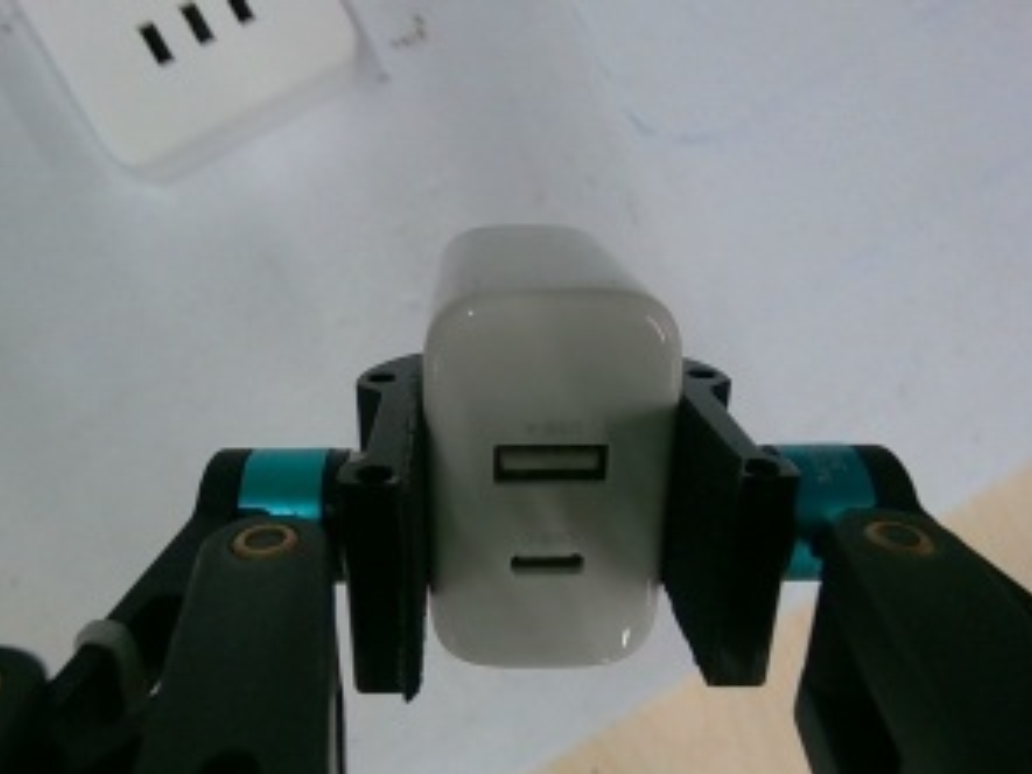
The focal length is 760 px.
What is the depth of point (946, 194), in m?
0.319
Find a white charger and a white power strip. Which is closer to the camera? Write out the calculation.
White charger: pixel (550, 387), depth ≈ 9.4 cm
White power strip: pixel (180, 68), depth ≈ 23.4 cm
Depths: 9.4 < 23.4
Answer: white charger
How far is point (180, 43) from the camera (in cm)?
23.3
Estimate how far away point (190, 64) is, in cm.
23.4
